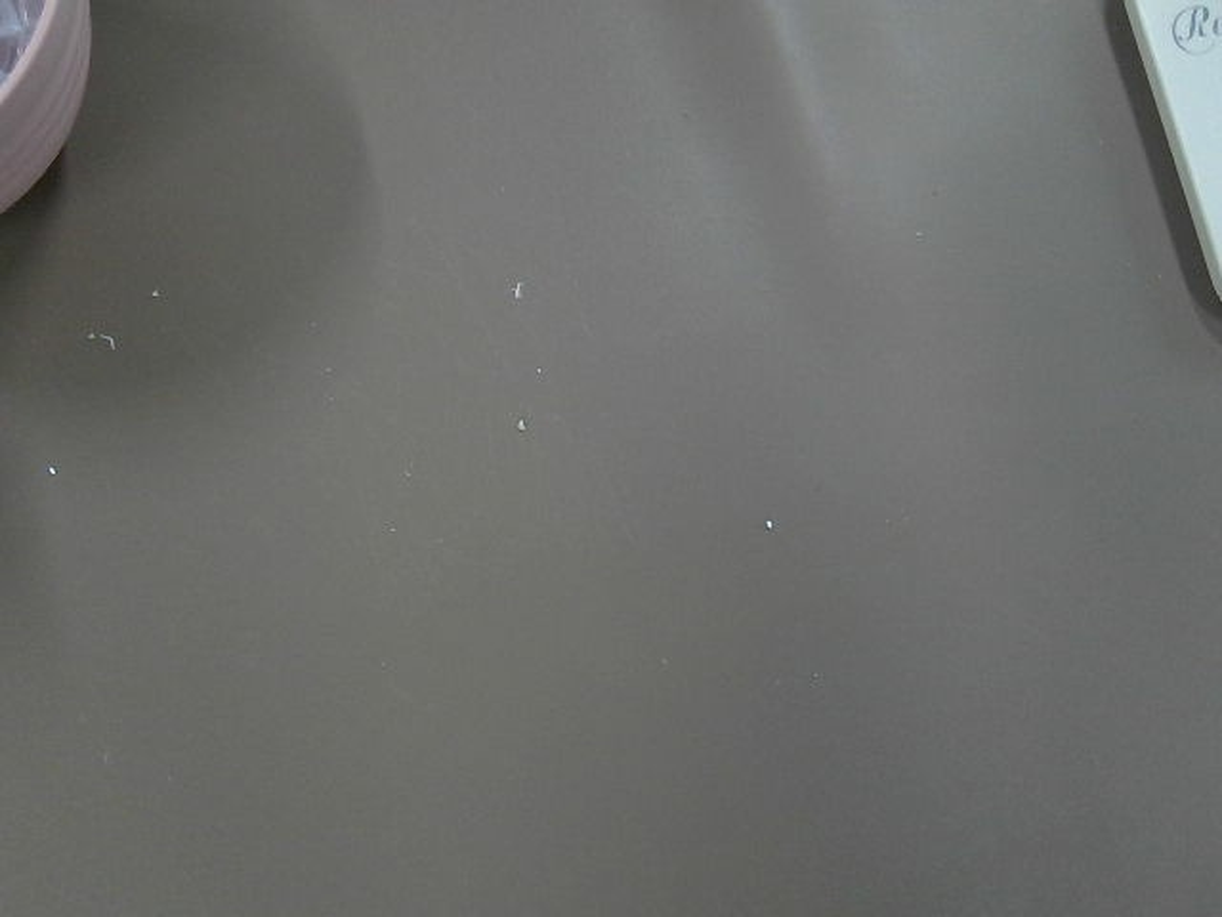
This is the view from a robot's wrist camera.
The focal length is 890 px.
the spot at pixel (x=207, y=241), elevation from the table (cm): 0.0
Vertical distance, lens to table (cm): 36.4
